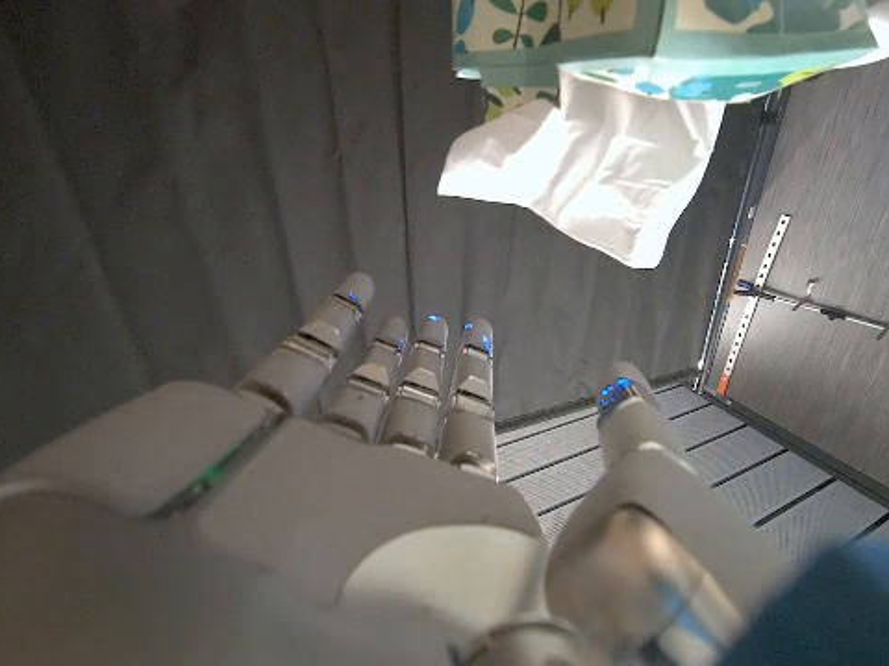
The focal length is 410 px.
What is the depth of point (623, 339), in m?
0.91
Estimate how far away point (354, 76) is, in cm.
52.3
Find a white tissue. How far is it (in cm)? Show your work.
Position in the image: (599, 163)
Edges: (498, 118), (694, 192)
Size in the image = √((694 - 498)² + (192 - 118)²) = 210 px
True size ≈ 7.7 cm
Distance = focal length · true size / size in the image = 410 · 7.7 / 210 = 15.0 cm
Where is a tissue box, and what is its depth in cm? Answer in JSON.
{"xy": [680, 49], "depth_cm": 10.1}
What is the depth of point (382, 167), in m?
0.57
